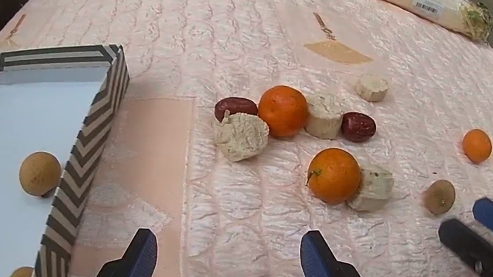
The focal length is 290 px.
Operator: Measure the width of the beige chunk at [240, 136] from the image. [centimeters] Leave out the unit.
Robot: 3.5
Operator: Please determine how far apart the beige chunk at [240, 136] and the small round brown fruit at [439, 196] are. [centimeters] Leave out the unit.
Robot: 14.7
Operator: What's the depth of the beige chunk at [240, 136] in this frame? [centimeters] Leave out the unit.
Robot: 17.5
